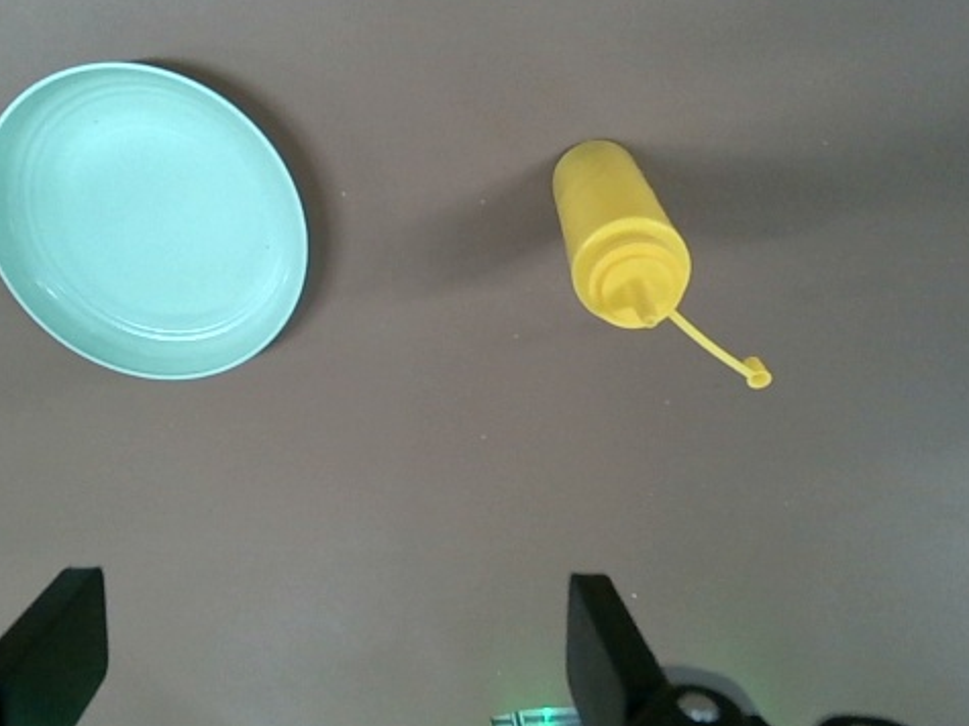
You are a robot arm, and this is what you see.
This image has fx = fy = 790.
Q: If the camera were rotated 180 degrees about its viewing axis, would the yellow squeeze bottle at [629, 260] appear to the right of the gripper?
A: no
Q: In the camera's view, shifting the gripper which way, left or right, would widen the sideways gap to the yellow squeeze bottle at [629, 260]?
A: left
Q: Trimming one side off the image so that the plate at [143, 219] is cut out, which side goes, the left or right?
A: left
